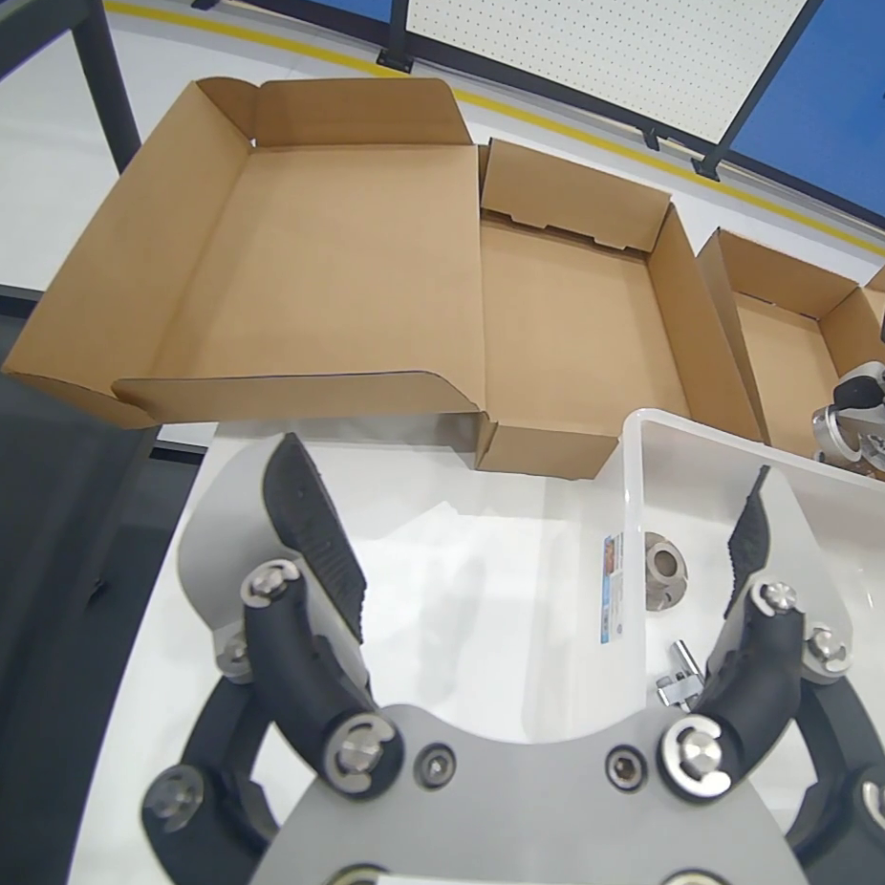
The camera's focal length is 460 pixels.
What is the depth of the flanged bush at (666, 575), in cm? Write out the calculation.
True size ≈ 5.0 cm
Edges: (665, 538), (667, 608)
Apparent size = sqrt((667 - 665)^2 + (608 - 538)^2) = 70 px
Distance from the camera = focal length * true size / apparent size = 460 * 5.0 / 70 = 32.9 cm
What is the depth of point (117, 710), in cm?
21.6
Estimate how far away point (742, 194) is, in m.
2.035
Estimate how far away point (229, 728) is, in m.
0.077
